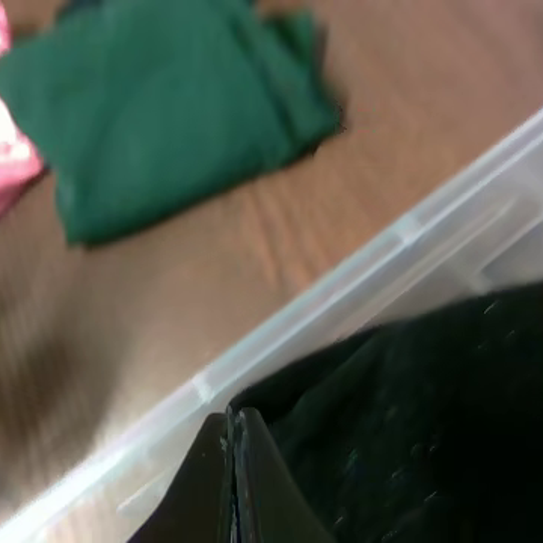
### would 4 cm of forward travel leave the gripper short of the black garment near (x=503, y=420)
yep

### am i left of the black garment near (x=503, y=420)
yep

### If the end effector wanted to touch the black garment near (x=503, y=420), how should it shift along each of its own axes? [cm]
The hand-frame displacement from the fingertips to the black garment near (x=503, y=420) is 11.2 cm right, 6.9 cm down and 8.6 cm forward.

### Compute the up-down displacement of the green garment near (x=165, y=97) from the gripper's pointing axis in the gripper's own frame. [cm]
Looking through the wrist camera, the vertical separation between the gripper's forward line and the green garment near (x=165, y=97) is 4.5 cm up.

